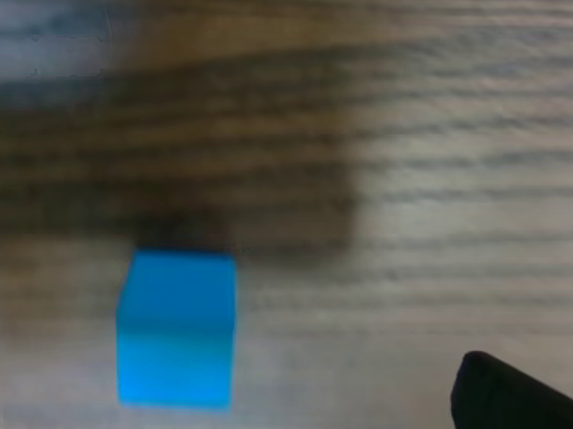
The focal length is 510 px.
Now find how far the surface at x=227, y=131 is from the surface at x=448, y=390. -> 10 centimeters
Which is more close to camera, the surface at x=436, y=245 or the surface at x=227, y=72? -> The surface at x=227, y=72
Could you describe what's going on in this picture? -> A bright blue block sits toward the lower left on a wooden surface with dark, streaky grain. A dark shadow covers much of the upper left, and a black rounded tip, probably part of the gripper, pokes in at the lower right corner. The whole picture is rather blurry.
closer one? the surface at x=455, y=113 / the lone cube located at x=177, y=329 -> The lone cube located at x=177, y=329
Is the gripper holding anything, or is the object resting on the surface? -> Resting on the surface, not held
